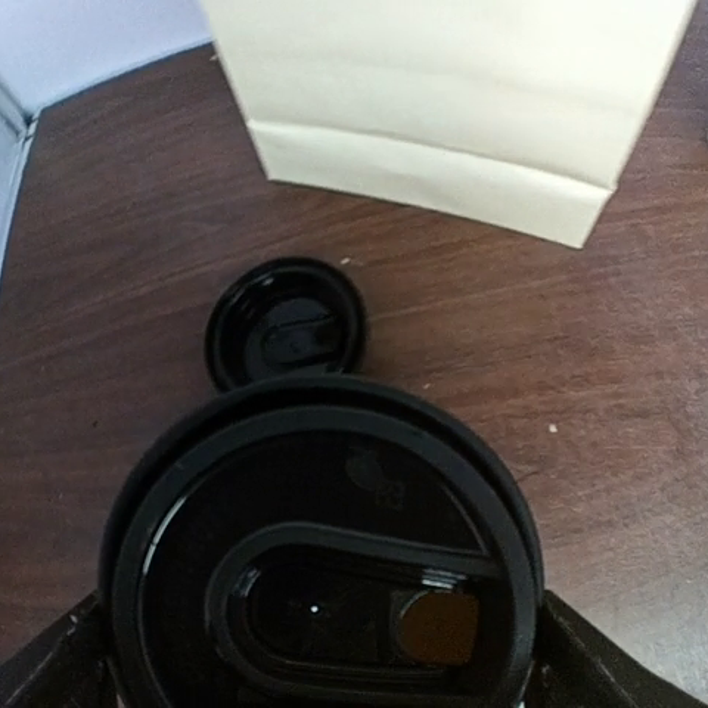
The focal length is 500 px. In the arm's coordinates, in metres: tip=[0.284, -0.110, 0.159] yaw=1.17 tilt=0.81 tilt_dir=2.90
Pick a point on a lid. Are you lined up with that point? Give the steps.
Lid: pixel (292, 317)
Going straight down, the gripper lands at: (322, 626)
Gap right in the image ≈ -0.041 m
Gap up in the image ≈ 0.142 m
Image right, in the arm's axes = (cos(yaw), sin(yaw)) = (cos(1.17), sin(1.17)) = (0.390, 0.921)
Image up, in the arm's axes = (-sin(yaw), cos(yaw)) = (-0.921, 0.390)
Move = gap right × image right + gap up × image up = -0.041 × (0.390, 0.921) + 0.142 × (-0.921, 0.390) = (-0.147, 0.018) m
Goal = tip + move = (0.284, -0.110) + (-0.147, 0.018) = (0.137, -0.092) m
Distance to move = √((-0.147)² + 0.018²) = 0.148 m
Lined up (within 0.02 m)? 0.148 ≥ 0.02, so no
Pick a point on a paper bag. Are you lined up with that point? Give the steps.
Paper bag: pixel (499, 111)
Going straight down, the gripper lands at: (322, 626)
Gap right in the image ≈ 0.074 m
Gap up in the image ≈ 0.201 m
Image right, in the arm's axes = (cos(yaw), sin(yaw)) = (cos(1.17), sin(1.17)) = (0.390, 0.921)
Image up, in the arm's axes = (-sin(yaw), cos(yaw)) = (-0.921, 0.390)
Move = gap right × image right + gap up × image up = 0.074 × (0.390, 0.921) + 0.201 × (-0.921, 0.390) = (-0.156, 0.147) m
Goal = tip + move = (0.284, -0.110) + (-0.156, 0.147) = (0.128, 0.037) m
Distance to move = √((-0.156)² + 0.147²) = 0.214 m
Lined up (within 0.02 m)? 0.214 ≥ 0.02, so no
